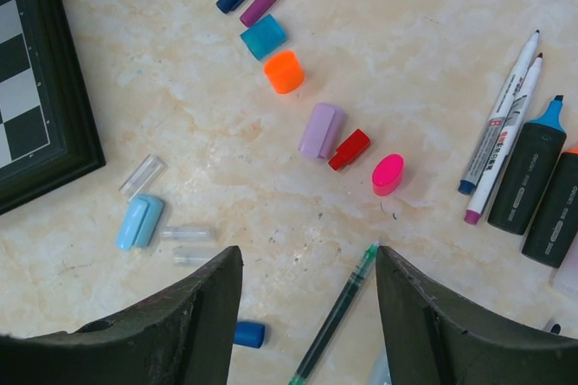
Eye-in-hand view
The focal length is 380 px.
Does the blue pen cap at 264,37 sit on the left-hand side of the gripper in this picture?
(a) Yes
(b) No
Answer: a
sideways move needed to align with the green pen?
Answer: 0.8 in right
If I'm looking through this camera, how far away is the green pen?
(a) 10.2 in
(b) 22.0 in
Answer: a
